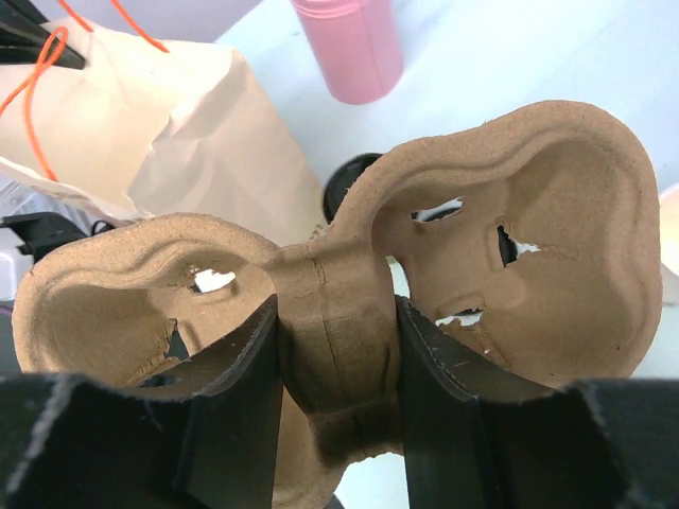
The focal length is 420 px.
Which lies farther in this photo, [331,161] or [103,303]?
[331,161]

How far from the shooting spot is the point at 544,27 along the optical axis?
500 mm

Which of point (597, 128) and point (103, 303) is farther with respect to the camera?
point (103, 303)

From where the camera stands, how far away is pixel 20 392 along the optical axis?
0.033 m

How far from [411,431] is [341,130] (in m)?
0.473

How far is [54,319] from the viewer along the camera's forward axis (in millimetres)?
127

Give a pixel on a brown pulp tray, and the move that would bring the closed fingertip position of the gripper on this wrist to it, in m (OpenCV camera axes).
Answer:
(530, 212), offset (0.063, -0.029, -0.014)

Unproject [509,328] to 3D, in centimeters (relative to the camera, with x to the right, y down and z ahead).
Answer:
(6.0, 2.9, 14.9)

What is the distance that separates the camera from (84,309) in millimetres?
132

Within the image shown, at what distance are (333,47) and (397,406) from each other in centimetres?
43.3

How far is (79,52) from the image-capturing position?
325 millimetres

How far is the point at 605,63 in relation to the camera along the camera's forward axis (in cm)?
46.4

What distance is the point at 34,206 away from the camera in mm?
627

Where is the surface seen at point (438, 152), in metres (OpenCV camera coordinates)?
(0.024, -0.025, 0.105)

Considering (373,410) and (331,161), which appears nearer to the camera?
(373,410)

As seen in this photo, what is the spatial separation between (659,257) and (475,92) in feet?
1.396

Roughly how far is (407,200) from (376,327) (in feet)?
0.127

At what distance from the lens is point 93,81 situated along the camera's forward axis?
340 millimetres
